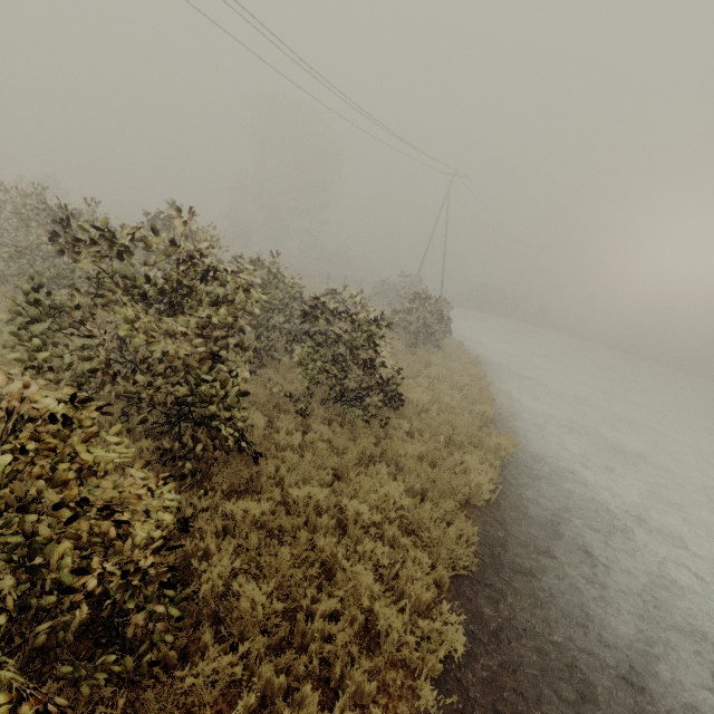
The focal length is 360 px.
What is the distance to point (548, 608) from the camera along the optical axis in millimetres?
5281

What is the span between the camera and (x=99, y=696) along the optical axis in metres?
2.84

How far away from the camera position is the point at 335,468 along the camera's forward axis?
686 cm

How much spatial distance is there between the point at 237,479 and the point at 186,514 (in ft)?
3.82

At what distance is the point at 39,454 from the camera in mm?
2633

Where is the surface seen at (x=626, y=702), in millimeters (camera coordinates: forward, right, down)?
(4309, 3252, 4167)

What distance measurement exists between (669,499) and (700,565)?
310 cm

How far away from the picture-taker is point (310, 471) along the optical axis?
19.7ft

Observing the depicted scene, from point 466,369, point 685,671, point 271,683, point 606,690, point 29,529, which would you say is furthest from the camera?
point 466,369

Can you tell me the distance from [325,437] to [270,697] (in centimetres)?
428

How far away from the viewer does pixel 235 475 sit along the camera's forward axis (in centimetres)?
578

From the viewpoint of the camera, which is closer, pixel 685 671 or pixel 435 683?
pixel 435 683

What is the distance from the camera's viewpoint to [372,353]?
7633 millimetres

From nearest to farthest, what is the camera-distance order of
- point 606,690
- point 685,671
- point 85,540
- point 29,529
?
point 29,529, point 85,540, point 606,690, point 685,671

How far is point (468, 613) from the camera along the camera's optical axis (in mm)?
4832

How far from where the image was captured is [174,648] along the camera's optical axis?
353cm

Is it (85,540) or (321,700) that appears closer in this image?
(85,540)

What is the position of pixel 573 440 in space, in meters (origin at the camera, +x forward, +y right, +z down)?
(12.30, 7.48, 2.86)

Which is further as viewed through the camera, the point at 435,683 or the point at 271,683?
the point at 435,683
